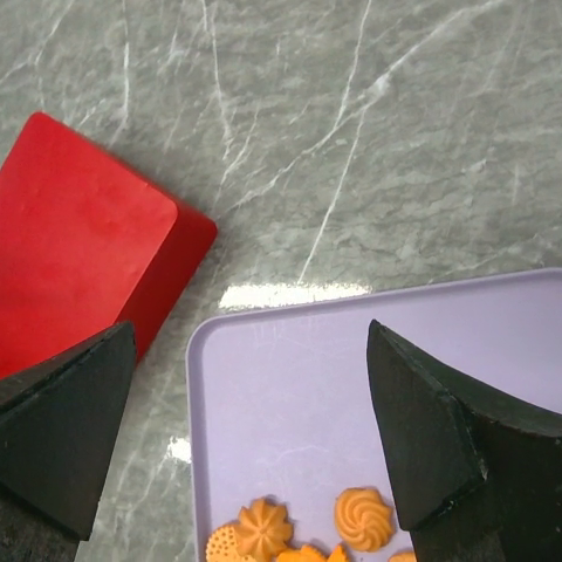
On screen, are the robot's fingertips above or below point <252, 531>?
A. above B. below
A.
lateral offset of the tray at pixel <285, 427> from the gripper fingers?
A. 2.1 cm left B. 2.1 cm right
B.
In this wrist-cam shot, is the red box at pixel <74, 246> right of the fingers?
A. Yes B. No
B.
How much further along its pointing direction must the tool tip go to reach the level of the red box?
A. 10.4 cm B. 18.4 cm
B.
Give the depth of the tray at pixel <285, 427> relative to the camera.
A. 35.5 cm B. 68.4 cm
A.
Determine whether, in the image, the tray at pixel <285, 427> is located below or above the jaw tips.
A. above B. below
B.
